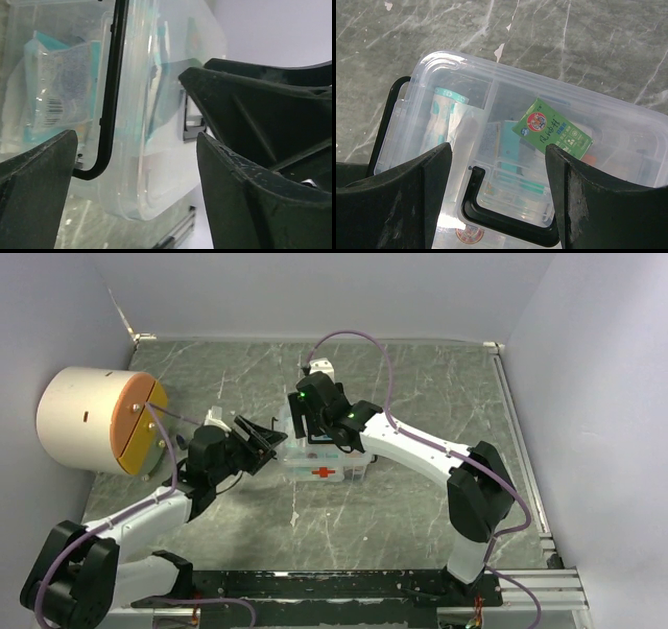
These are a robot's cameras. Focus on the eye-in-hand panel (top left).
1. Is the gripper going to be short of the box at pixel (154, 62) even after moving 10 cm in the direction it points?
Nope.
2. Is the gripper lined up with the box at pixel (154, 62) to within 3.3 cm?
Yep.
